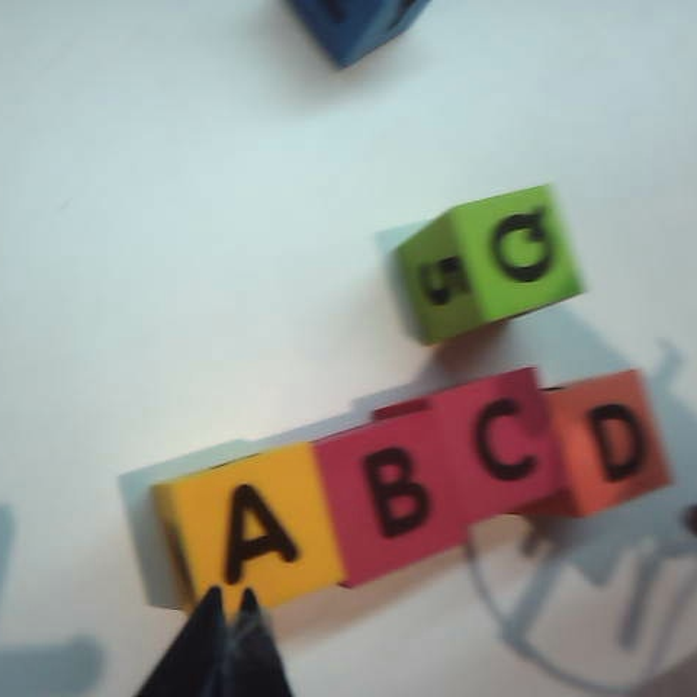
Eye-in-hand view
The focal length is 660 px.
Would the lime-green block at (488, 263) go between two walls 2.6cm apart? Yes or no?
No.
At what distance from the camera does the blue block at (353, 22) appear?
29.1cm.
Please determine how far apart the blue block at (353, 22) and the lime-green block at (488, 263) are.
12.3cm.
What's the camera depth reading for the lime-green block at (488, 263)?
26.7cm.
The lime-green block at (488, 263) — how long is it?
7.6cm.
